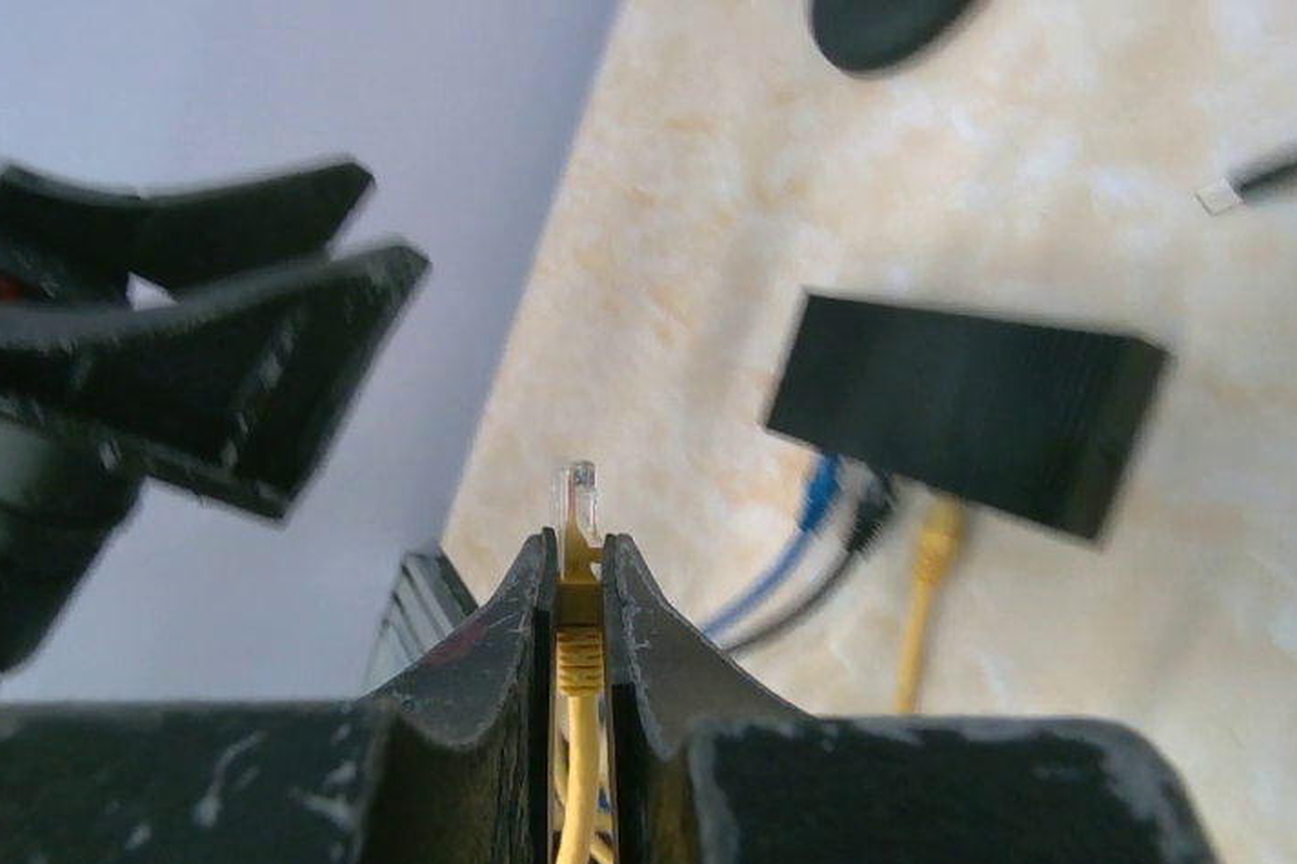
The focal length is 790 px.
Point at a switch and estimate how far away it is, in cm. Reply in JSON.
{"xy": [965, 410], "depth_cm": 27.1}
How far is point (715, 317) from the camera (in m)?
0.437
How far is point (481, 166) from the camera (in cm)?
67.1
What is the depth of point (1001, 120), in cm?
31.1
